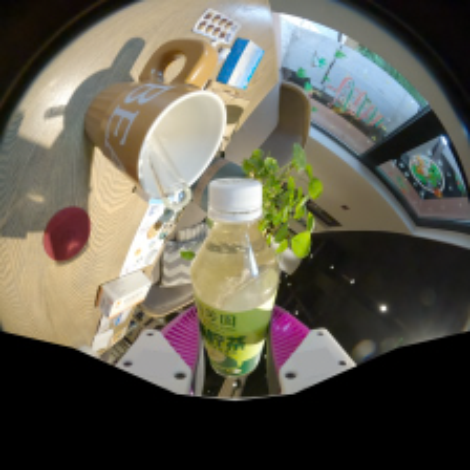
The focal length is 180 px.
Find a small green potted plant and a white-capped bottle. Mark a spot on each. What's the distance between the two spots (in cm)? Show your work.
Small green potted plant: at (284, 194), depth ≈ 33.4 cm
White-capped bottle: at (233, 273), depth ≈ 8.7 cm
Difference across the image ≈ 13.2 cm
Depth difference = 33.4 - 8.7 = 24.7 cm
Straight-line distance = √(difference across the image² + depth difference²) = √(13.2² + 24.7²) = 28.0 cm
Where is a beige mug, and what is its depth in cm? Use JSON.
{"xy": [164, 131], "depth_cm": 14.3}
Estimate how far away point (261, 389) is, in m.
3.086
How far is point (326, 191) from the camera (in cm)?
242.6
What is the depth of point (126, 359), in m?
0.060
